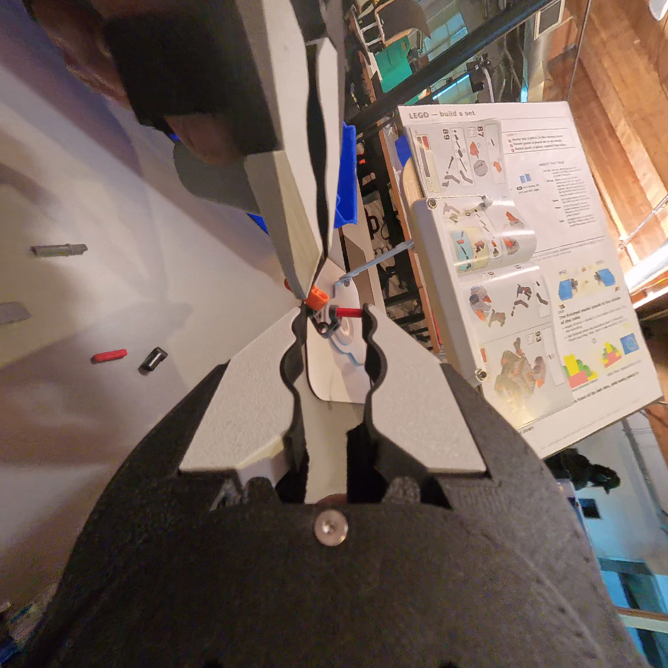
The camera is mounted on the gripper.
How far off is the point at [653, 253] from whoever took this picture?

about 3.043 m

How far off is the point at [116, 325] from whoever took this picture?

about 0.177 m

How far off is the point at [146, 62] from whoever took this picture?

about 0.082 m

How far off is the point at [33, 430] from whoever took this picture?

about 0.136 m

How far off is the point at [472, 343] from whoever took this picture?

about 0.294 m

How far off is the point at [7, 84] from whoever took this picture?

about 0.161 m

